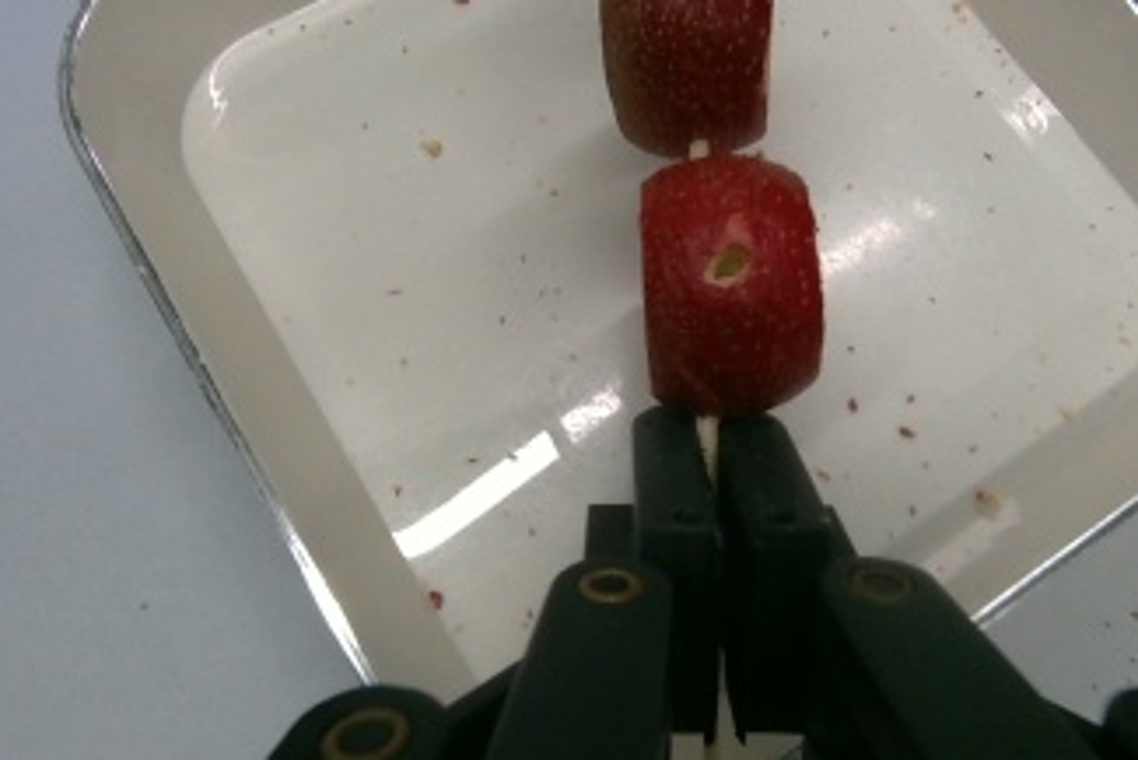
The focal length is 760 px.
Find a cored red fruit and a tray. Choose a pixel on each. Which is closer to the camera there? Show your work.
Cored red fruit: pixel (733, 295), depth ≈ 8.0 cm
Tray: pixel (369, 169), depth ≈ 12.5 cm
Depths: 8.0 < 12.5
Answer: cored red fruit
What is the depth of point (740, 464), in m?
0.085
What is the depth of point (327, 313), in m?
0.119
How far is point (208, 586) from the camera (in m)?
0.112
